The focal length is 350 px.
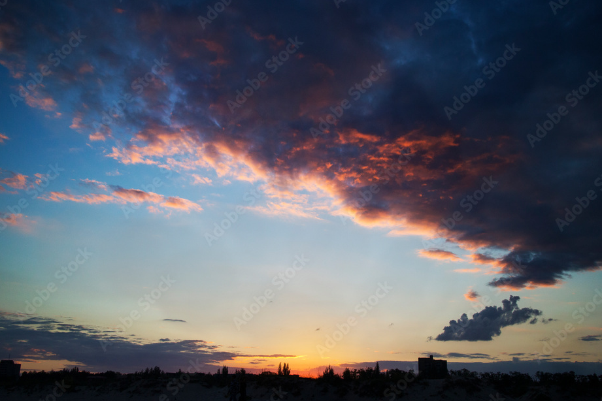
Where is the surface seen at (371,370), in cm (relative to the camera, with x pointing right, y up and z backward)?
(675, -1646, -3332)

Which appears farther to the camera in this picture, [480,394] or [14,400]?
[14,400]

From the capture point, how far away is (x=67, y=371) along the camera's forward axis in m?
39.9

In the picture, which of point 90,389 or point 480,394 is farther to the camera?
point 90,389

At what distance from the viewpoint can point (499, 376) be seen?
91.4 ft

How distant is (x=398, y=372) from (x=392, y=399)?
256 inches

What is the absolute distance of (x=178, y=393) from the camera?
30.4 meters

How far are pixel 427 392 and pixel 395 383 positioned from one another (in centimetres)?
254

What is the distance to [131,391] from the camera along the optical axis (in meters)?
31.2

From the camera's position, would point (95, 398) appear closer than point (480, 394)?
No

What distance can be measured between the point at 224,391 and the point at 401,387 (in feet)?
48.7

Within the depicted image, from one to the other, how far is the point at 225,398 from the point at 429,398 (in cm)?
1573

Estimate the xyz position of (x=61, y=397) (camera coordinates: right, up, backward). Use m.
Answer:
(-21.16, -17.67, -31.05)

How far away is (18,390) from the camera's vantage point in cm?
3426

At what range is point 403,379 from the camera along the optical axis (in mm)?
27946

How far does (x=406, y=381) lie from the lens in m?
27.5

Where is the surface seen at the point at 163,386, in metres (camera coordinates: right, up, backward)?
(-12.42, -17.00, -31.61)

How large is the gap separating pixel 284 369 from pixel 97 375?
19561 millimetres

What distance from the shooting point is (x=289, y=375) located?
32.5 meters

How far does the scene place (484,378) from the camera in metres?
27.9

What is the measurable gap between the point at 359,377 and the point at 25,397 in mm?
30614
